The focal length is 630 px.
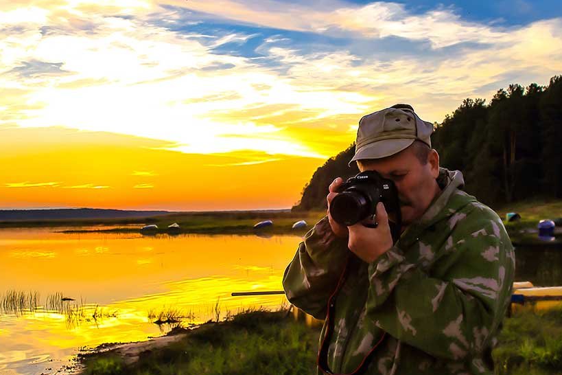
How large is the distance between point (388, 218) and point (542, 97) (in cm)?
7175

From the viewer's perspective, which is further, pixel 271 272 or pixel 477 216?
pixel 271 272

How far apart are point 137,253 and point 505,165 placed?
4251cm

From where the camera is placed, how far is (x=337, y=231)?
2636 mm

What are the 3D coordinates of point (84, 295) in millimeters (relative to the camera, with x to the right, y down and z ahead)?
(-7298, 4029, 23072)

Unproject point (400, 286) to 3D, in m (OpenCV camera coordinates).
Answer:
(0.43, 0.36, 2.33)

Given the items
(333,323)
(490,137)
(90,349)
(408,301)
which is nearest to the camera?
(408,301)

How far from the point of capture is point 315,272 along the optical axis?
109 inches

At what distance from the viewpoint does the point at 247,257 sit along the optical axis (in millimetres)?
38048

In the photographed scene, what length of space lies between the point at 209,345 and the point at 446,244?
896 cm

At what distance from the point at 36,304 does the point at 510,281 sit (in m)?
20.8

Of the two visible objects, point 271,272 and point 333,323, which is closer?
point 333,323

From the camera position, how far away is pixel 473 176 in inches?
2690

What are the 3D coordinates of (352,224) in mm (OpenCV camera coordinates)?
(264, 137, 2385)

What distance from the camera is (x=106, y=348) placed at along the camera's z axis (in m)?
13.1

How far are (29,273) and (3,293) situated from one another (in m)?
8.91

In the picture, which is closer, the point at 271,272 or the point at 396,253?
the point at 396,253

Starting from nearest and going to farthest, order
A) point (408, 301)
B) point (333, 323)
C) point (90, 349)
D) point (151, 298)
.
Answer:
point (408, 301)
point (333, 323)
point (90, 349)
point (151, 298)

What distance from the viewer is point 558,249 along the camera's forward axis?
3286 centimetres

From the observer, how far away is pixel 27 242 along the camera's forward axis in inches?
2530

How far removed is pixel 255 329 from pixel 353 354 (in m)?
9.71

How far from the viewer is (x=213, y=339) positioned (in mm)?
11479

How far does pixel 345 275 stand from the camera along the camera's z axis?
2756 millimetres
